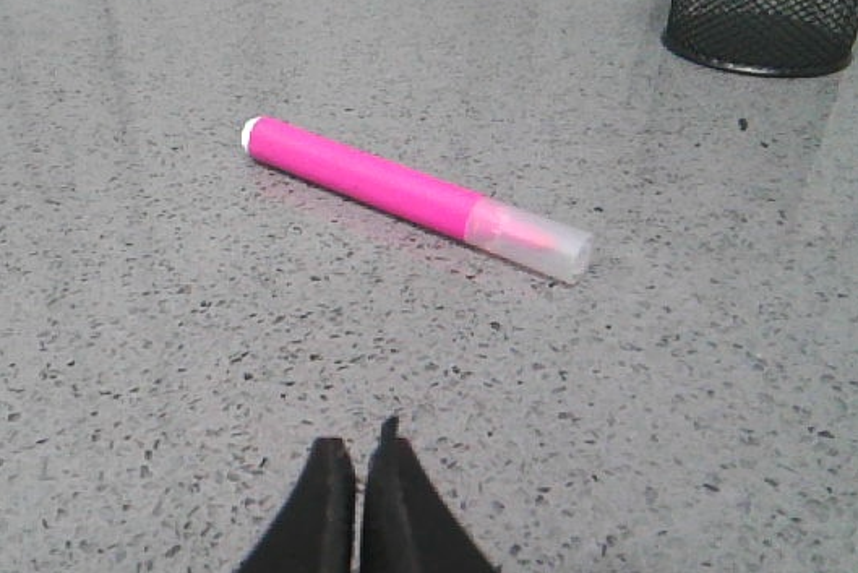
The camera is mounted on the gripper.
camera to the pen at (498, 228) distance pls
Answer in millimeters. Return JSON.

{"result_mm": 236}

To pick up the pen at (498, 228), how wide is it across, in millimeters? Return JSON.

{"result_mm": 16}

